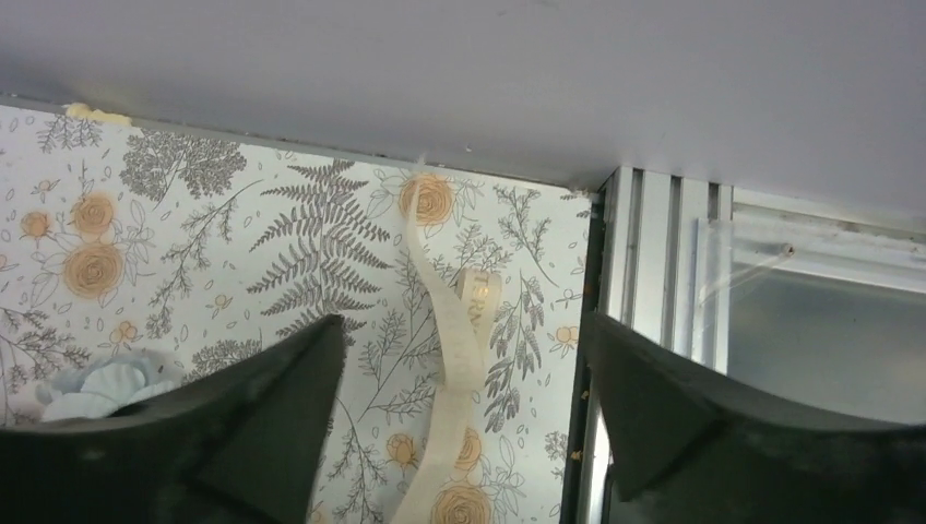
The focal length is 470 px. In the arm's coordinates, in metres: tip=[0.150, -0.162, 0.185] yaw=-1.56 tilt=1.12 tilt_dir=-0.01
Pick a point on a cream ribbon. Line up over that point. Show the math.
Cream ribbon: pixel (464, 319)
Going straight down, the gripper lands at: (458, 358)
Gap right in the picture ≈ 0.004 m
Gap up in the picture ≈ 0.027 m
Picture right, in the arm's axes = (cos(yaw), sin(yaw)) = (cos(-1.56), sin(-1.56)) = (0.011, -1.000)
Picture up, in the arm's axes = (-sin(yaw), cos(yaw)) = (1.000, 0.011)
Move = gap right × picture right + gap up × picture up = 0.004 × (0.011, -1.000) + 0.027 × (1.000, 0.011) = (0.027, -0.004) m
Goal = tip + move = (0.150, -0.162) + (0.027, -0.004) = (0.177, -0.166) m
Length of the move = √(0.027² + (-0.004)²) = 0.027 m
Already lined up (within 0.02 m)? 0.027 ≥ 0.02, so no
